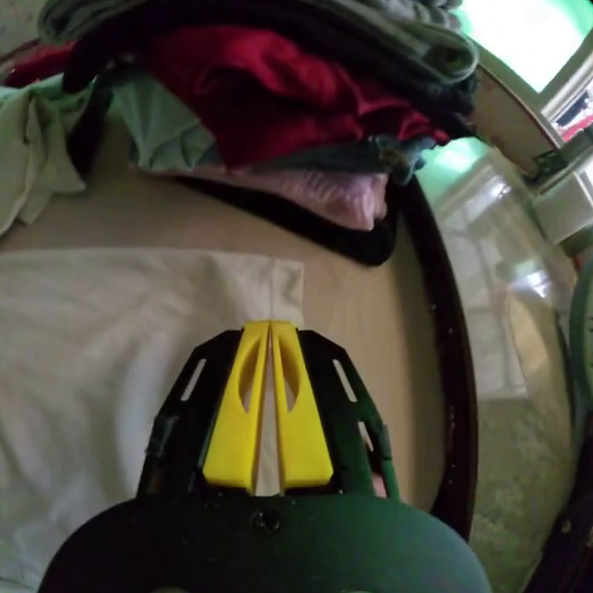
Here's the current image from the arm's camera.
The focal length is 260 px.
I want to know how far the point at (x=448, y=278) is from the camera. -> 264mm.
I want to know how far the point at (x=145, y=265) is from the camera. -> 222mm.
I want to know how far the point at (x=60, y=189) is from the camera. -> 208mm.
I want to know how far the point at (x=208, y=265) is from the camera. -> 237mm.
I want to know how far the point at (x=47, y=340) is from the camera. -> 170mm.
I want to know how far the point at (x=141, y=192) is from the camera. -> 251mm.
